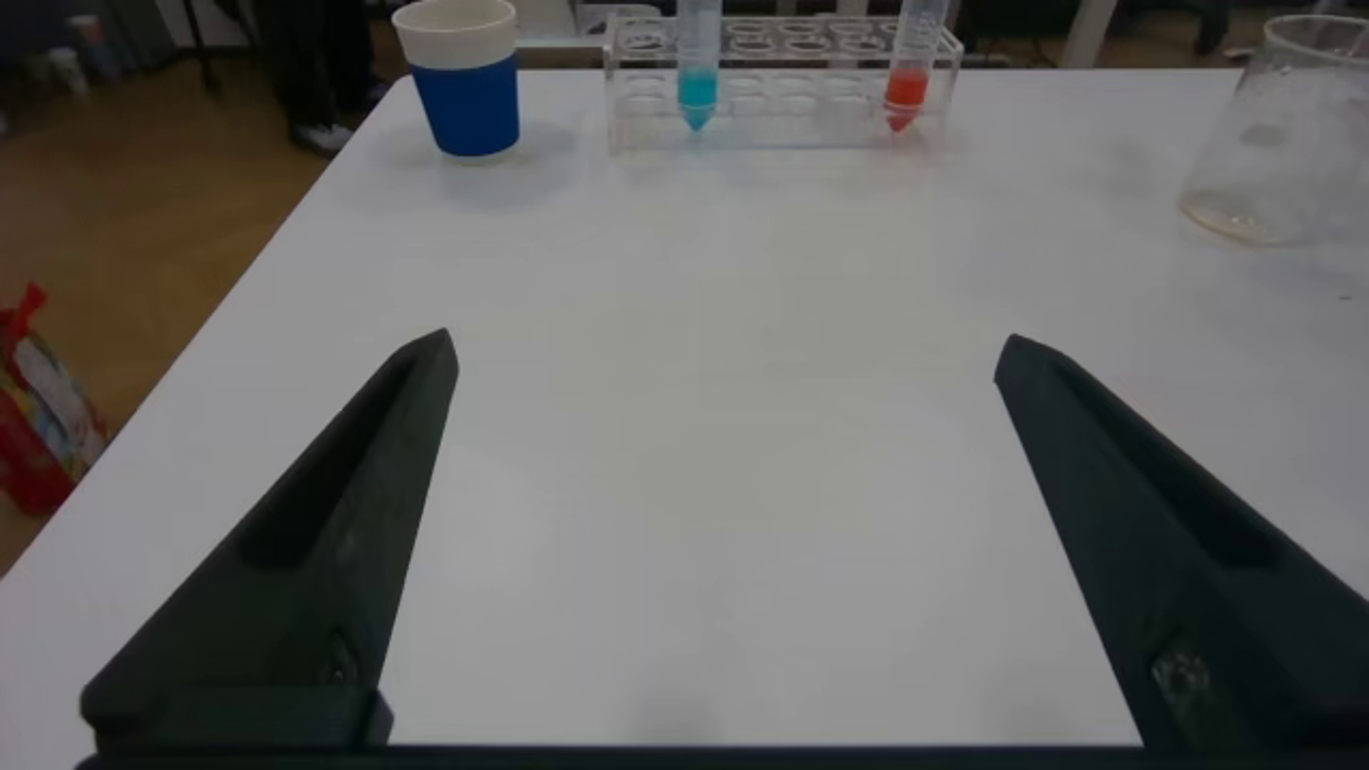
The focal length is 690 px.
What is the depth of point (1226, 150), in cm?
39.8
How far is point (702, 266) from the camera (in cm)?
39.2
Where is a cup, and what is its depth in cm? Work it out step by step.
Location: (458, 33)
Opposite edges: (416, 81), (516, 77)
Span in pixels = √((516 − 416)² + (81 − 77)²) = 100 px
Real span ≈ 6.4 cm
Distance = focal length × real span ÷ span in pixels = 690 × 6.4 ÷ 100 = 44.2 cm
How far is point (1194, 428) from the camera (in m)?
0.304
